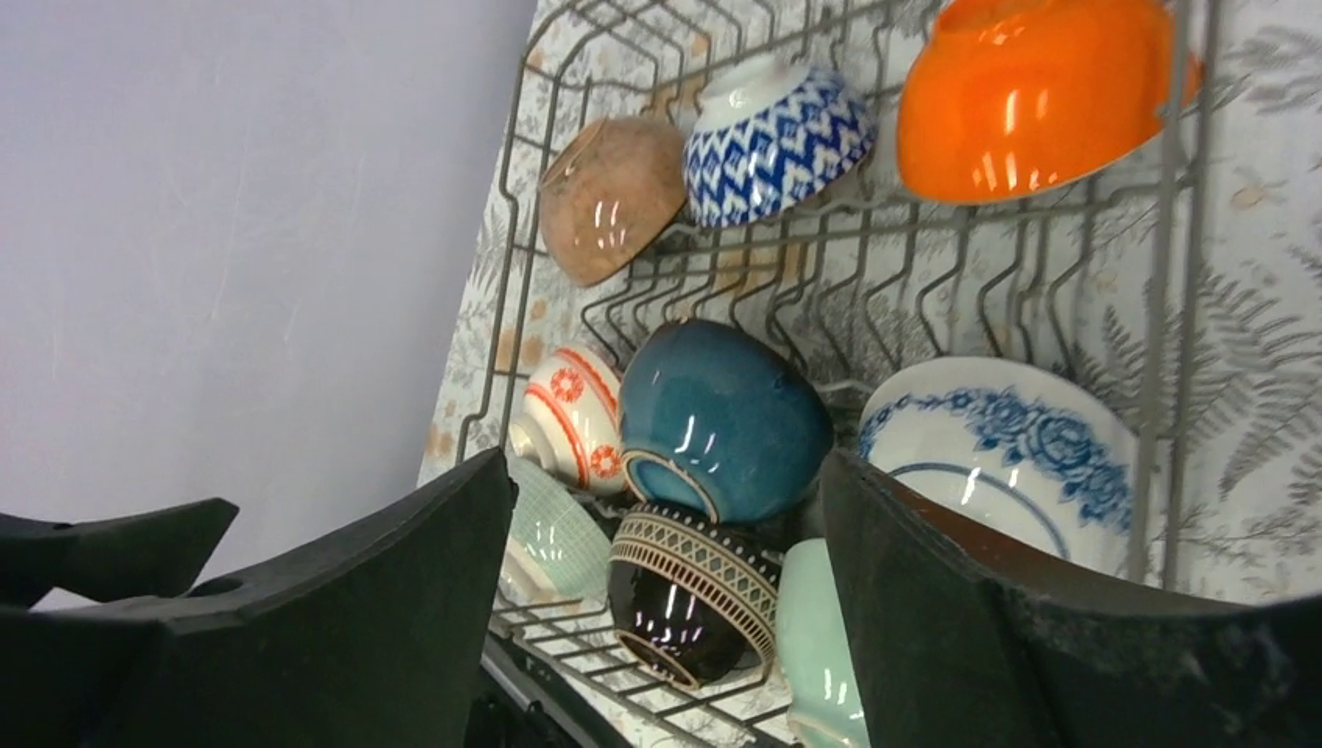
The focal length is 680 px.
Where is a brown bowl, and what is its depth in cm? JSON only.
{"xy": [613, 183], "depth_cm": 41.4}
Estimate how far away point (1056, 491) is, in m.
0.229
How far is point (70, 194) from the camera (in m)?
0.540
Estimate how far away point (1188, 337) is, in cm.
27.8
